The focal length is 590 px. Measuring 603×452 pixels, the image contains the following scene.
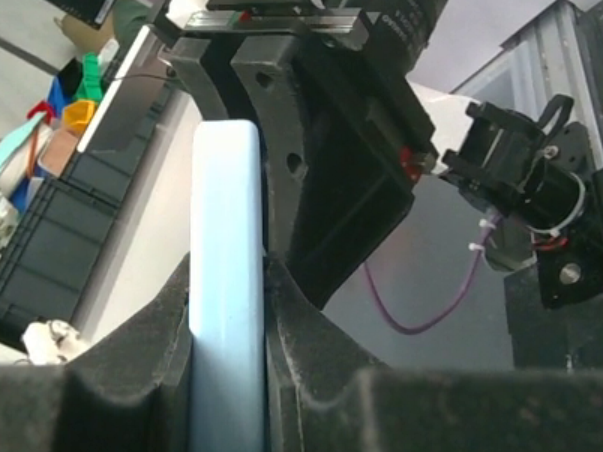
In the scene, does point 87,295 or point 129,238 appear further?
point 129,238

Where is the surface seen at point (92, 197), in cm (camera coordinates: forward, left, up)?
(244.0, 89.6, 12.2)

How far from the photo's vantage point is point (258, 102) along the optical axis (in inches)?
7.71

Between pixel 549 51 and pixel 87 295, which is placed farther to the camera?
pixel 87 295

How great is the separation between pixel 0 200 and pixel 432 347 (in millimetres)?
2023

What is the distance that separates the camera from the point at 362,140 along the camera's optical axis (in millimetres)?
212

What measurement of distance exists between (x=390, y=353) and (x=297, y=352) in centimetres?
67.1

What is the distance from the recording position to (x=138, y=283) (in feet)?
8.14

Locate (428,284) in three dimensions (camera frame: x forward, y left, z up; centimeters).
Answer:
(73.0, -15.0, -6.9)

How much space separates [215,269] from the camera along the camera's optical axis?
0.317 feet

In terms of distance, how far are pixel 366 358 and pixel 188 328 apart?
2.8 centimetres

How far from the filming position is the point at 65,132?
2.49 meters

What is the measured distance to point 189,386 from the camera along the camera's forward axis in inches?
3.36

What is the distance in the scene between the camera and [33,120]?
247.7cm

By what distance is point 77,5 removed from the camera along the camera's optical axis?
0.89 m

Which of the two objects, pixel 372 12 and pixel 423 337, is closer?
pixel 372 12

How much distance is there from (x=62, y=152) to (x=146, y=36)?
1.69m

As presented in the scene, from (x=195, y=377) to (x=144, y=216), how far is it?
261.0cm

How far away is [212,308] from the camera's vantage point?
9.4 cm

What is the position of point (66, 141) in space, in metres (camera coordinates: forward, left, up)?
(2.467, 1.028, 0.367)

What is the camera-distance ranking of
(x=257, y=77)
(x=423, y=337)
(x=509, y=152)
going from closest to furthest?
(x=257, y=77) < (x=509, y=152) < (x=423, y=337)

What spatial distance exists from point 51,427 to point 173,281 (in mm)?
83

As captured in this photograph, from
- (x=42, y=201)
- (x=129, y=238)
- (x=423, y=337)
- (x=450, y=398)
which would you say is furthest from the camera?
(x=129, y=238)
